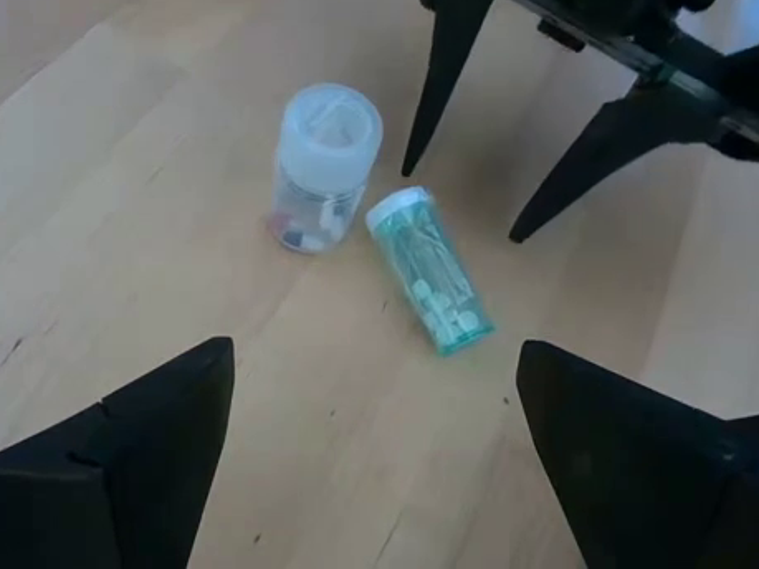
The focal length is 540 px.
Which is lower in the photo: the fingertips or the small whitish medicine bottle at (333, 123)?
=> In the photo, the fingertips appear lower than the small whitish medicine bottle at (333, 123).
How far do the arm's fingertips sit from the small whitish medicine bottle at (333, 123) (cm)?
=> 9 centimetres.
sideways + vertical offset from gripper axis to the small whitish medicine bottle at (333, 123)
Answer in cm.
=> 1 centimetre left, then 4 centimetres up.
